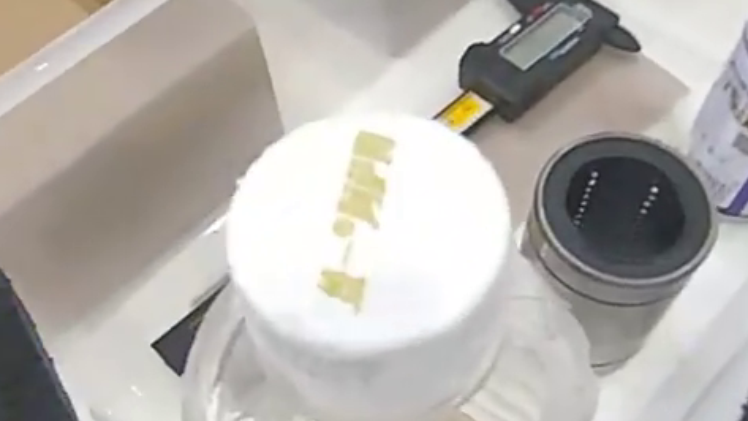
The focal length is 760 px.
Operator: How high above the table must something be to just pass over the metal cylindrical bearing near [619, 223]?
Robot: 7.2 centimeters.
